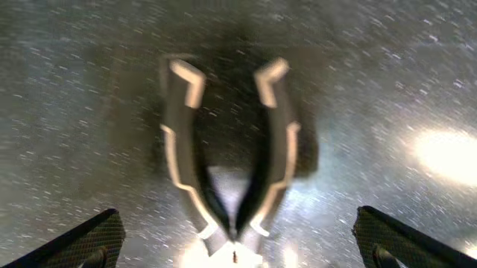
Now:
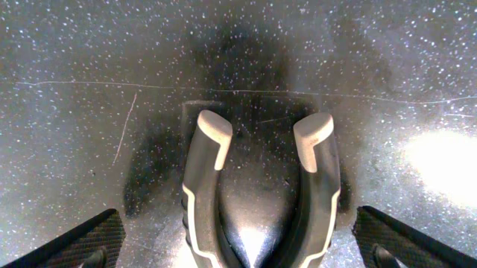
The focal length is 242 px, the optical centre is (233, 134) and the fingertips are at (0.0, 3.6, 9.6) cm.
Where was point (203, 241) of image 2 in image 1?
[184, 176]
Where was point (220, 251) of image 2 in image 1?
[201, 187]
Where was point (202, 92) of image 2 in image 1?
[176, 46]
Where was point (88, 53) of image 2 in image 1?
[77, 13]
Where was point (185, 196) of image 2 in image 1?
[165, 133]
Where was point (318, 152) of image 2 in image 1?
[274, 88]
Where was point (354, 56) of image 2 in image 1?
[302, 11]
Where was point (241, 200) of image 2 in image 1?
[217, 145]
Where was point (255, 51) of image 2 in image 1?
[219, 8]
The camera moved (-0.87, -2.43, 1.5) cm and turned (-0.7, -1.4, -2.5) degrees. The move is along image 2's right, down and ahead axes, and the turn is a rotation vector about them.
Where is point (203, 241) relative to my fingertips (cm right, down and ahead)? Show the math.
In image 1: (184, 176)
Lens distortion: small
Corrected for the turn = (184, 176) rotated by (0.7, 1.4, 2.5) degrees = (189, 171)
Shift in y = 171 − 241 = -70 px
Pixels from centre = 171 − 134 = 37 px
Depth = (focal length × move down − pixels from centre × move ahead) ÷ shift = (242 × (-2.43) − 37 × 1.5) ÷ (-70) = (-588.06 − 55.5) ÷ (-70) = -643.56 ÷ (-70) = 9.2 cm
Right of the camera = (x − centre x) × depth ÷ focal length = (203 − 233) × 9.2 ÷ 242 = -1.1 cm
Down from the camera = (y − centre y) × depth ÷ focal length = (241 − 134) × 9.2 ÷ 242 = 4.1 cm
From the fingertips = (right, down, depth) − fingertips = (-1.1, 4.1, 9.2) − (0.0, 3.6, 9.6) = (-1.1, 0.5, -0.4) cm
If I closed now, would that point be between the fingertips? yes
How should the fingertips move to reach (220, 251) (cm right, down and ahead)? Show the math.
In image 1: (201, 187)
Lens distortion: small
Corrected for the turn = (201, 187) rotated by (0.7, 1.4, 2.5) degrees = (205, 182)
Shift in y = 182 − 251 = -69 px
Pixels from centre = 182 − 134 = 48 px
Depth = (focal length × move down − pixels from centre × move ahead) ÷ shift = (242 × (-2.43) − 48 × 1.5) ÷ (-69) = (-588.06 − 72) ÷ (-69) = -660.06 ÷ (-69) = 9.6 cm
Right of the camera = (x − centre x) × depth ÷ focal length = (220 − 233) × 9.6 ÷ 242 = -0.5 cm
Down from the camera = (y − centre y) × depth ÷ focal length = (251 − 134) × 9.6 ÷ 242 = 4.6 cm
From the fingertips = (right, down, depth) − fingertips = (-0.5, 4.6, 9.6) − (0.0, 3.6, 9.6) = (-0.5, 1.0, 0.0) cm
If I closed now, would that point be between the fingertips? yes
